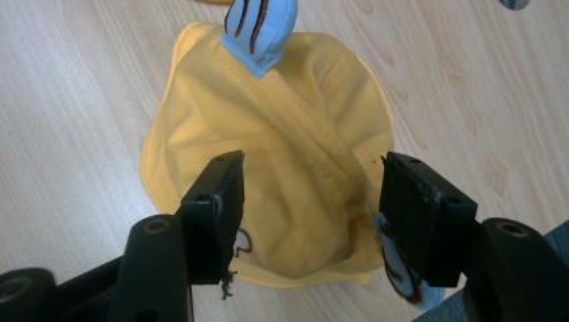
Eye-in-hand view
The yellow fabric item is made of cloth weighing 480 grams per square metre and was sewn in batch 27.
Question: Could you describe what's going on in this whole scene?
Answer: A yellow cloth hat with blue pieces marked with dark stripes lies on a pale wood-grain surface. Two black gripper fingers reach in from the lower left and lower right, spread apart over it. A bit of dark blue material shows at the lower right edge.

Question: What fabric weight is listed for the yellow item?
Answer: The listed fabric weight is 480 grams per square metre.

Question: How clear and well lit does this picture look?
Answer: The scene is lit well enough to make things out, but the picture is a little soft and low in resolution.

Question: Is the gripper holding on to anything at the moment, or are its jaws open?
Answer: Jaws open, no clear grip

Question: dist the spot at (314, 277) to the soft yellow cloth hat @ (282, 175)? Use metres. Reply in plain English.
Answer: The distance of the spot at (314, 277) from the soft yellow cloth hat @ (282, 175) is about 0.15 meters.

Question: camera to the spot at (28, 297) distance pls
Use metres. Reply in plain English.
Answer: The spot at (28, 297) appears at a camera distance of 0.05 meters.

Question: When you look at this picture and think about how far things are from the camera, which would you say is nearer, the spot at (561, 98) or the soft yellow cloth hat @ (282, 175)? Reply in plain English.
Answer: Weighing the spot at (561, 98) against the soft yellow cloth hat @ (282, 175) for camera distance, the nearer is the soft yellow cloth hat @ (282, 175).

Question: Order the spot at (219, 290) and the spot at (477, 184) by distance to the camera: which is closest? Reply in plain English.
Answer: Of the spot at (477, 184) and the spot at (219, 290), the one nearer the lens is the spot at (219, 290).

